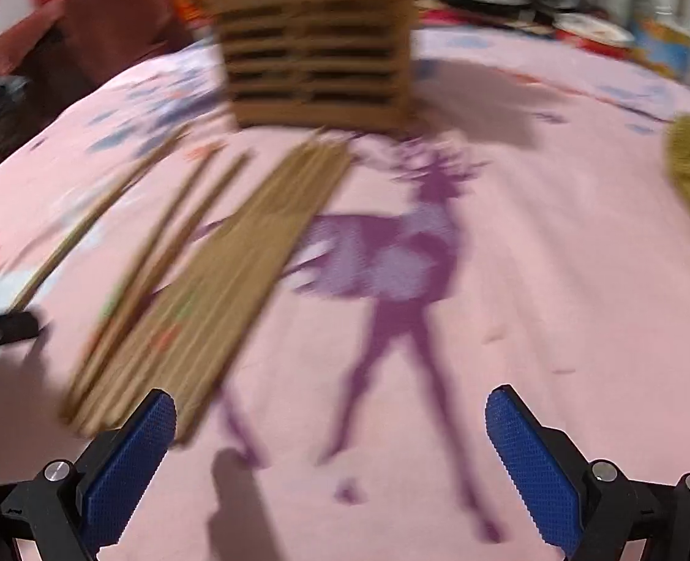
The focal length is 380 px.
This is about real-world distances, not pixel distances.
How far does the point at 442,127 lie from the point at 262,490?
250 mm

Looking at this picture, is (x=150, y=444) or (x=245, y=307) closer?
(x=150, y=444)

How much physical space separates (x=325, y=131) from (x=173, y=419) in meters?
0.224

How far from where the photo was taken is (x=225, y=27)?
0.714 ft

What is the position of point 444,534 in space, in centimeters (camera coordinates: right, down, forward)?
(3.2, 8.0, 9.6)

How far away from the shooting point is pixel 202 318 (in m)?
0.155

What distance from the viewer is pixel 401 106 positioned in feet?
0.770

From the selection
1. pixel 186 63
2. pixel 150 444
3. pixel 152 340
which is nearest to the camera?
pixel 150 444

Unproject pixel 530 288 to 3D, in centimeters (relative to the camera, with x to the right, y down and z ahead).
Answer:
(8.2, 0.3, 15.2)

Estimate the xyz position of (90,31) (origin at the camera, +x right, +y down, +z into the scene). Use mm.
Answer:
(-1093, -1094, 1085)

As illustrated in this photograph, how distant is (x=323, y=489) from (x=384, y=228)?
0.124m

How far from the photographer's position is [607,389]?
0.388ft

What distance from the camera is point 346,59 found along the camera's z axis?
0.218 meters

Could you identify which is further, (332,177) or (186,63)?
(186,63)

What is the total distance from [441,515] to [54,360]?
0.185 m

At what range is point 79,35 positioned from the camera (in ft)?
3.416

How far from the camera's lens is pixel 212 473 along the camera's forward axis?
0.374ft

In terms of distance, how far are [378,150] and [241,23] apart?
0.445ft

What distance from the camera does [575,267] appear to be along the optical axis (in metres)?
0.159

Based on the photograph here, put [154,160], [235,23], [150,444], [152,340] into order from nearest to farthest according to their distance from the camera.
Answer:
[150,444] → [152,340] → [235,23] → [154,160]

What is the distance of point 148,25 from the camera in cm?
141.6

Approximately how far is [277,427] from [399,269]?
0.086 metres

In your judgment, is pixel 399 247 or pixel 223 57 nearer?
pixel 399 247
